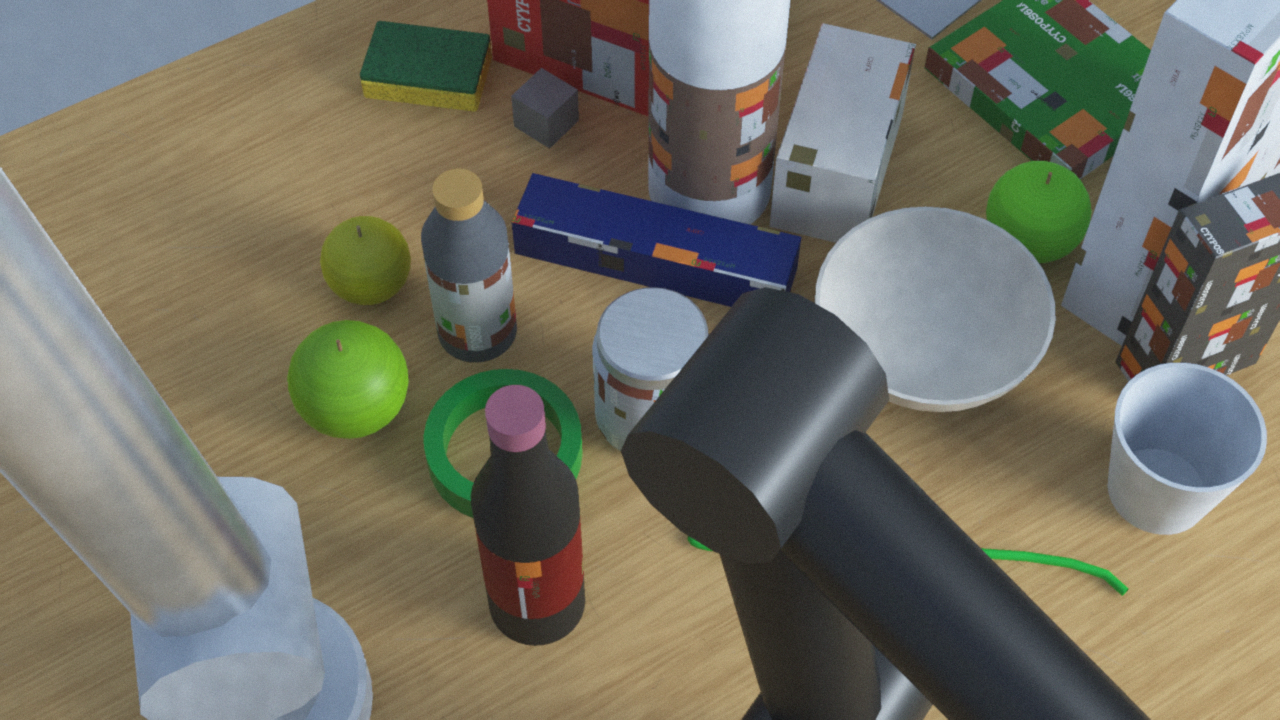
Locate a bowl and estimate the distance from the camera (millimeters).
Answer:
(941, 305), 1216 millimeters

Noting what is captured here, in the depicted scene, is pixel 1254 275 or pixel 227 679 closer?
pixel 227 679

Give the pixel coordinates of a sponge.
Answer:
[426, 65]

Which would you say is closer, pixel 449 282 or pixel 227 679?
pixel 227 679

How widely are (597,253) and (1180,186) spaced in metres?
0.38

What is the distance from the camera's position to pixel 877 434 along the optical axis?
3.828ft

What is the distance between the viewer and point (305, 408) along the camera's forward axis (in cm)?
112.4

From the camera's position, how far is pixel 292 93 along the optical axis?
4.344 feet

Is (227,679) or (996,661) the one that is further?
(227,679)

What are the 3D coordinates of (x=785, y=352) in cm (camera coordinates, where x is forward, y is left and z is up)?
(67.1, -5.5, 0.3)

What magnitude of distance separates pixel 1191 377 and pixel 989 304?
0.15 m

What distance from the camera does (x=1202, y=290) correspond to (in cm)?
106.3

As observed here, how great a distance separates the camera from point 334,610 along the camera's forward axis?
3.609ft

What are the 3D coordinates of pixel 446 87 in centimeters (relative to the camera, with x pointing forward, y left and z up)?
(129.4, 14.1, 19.8)

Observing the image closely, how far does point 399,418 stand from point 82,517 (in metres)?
0.41

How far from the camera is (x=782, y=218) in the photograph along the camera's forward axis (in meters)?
1.24

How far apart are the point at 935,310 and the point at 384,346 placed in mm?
374

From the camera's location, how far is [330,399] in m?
1.11

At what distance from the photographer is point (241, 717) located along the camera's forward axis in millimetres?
945
